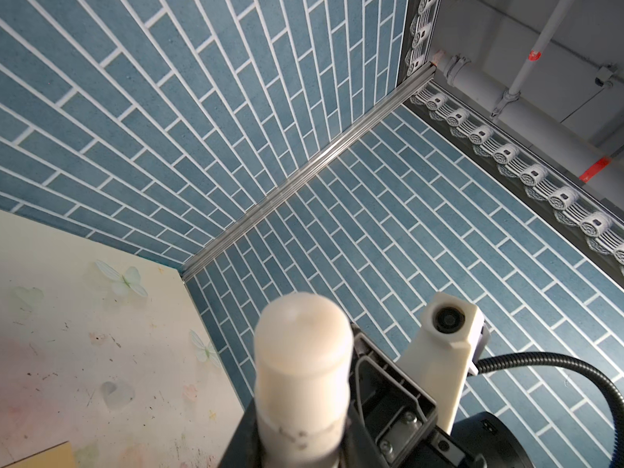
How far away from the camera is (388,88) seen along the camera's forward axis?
0.812m

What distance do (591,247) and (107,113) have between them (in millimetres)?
982

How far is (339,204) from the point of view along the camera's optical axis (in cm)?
77.8

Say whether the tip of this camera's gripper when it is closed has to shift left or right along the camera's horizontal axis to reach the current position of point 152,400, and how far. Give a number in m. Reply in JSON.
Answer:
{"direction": "left", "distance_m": 0.255}

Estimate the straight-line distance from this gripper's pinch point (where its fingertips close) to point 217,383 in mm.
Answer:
589

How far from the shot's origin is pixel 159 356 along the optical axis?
1.544 ft

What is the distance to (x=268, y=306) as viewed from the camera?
0.067 metres

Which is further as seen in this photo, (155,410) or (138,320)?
(138,320)

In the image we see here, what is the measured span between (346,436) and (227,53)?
0.543 metres

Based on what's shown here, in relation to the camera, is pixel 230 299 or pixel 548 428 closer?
pixel 548 428

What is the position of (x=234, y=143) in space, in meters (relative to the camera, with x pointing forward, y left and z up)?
(0.603, 0.179, 0.188)

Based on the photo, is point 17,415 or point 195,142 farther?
point 195,142

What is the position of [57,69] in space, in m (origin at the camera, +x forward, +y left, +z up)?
(0.346, 0.337, 0.203)

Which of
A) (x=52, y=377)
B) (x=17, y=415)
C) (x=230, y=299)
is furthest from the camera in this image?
(x=230, y=299)

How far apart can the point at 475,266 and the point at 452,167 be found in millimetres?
256

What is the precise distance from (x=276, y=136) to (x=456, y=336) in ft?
1.948

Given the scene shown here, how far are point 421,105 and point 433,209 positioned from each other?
0.319 m

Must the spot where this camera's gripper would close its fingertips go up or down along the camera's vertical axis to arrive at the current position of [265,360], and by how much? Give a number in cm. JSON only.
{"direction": "up", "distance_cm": 3.1}

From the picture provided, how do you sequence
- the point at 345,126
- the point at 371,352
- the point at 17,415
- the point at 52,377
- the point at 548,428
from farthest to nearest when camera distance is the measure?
the point at 345,126 > the point at 548,428 > the point at 52,377 > the point at 17,415 > the point at 371,352

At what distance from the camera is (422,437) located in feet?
0.496

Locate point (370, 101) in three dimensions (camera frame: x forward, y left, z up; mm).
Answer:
(803, -167, 354)

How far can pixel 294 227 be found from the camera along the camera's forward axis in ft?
2.573

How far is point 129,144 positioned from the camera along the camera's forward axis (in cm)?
46.1

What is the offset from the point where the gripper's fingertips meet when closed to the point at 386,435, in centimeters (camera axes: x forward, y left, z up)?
(5.4, -4.8, -4.8)

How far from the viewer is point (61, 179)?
1.412 feet

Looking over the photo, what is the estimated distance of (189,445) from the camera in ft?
1.314

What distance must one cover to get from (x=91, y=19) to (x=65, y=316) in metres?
0.376
